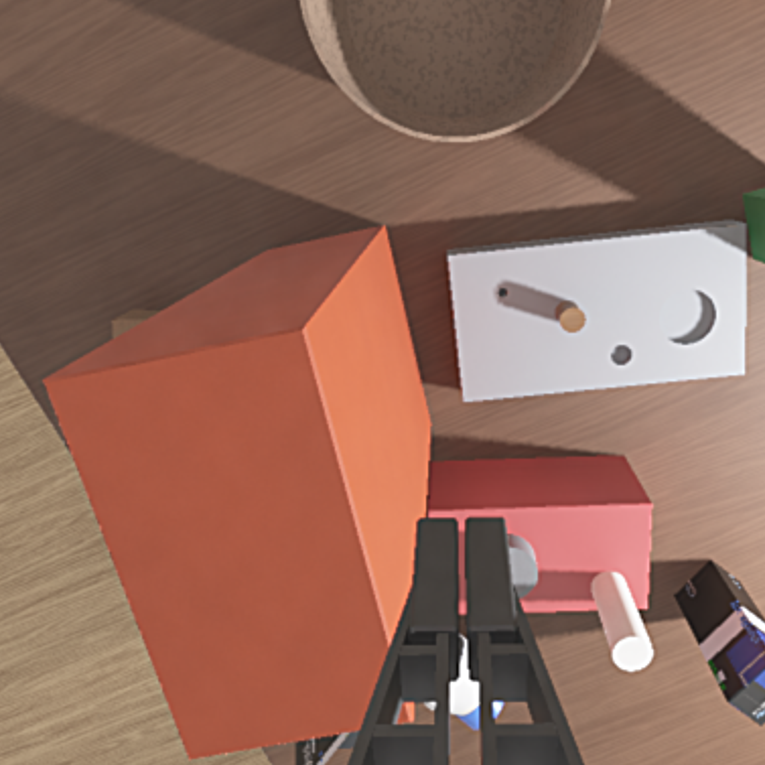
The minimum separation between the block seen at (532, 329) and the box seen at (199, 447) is 2 centimeters.
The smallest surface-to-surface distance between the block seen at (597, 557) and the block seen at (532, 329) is 4 centimeters.
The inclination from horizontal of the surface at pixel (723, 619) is 90°.
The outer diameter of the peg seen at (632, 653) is 2 centimeters.
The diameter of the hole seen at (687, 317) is 3 centimeters.
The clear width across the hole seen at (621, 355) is 1 centimeter.
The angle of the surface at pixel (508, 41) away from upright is 90°.
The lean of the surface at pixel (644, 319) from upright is 90°.
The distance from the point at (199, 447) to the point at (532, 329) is 23 centimeters.
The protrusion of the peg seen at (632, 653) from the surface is 5 centimeters.
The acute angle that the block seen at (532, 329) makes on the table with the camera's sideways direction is 8°.
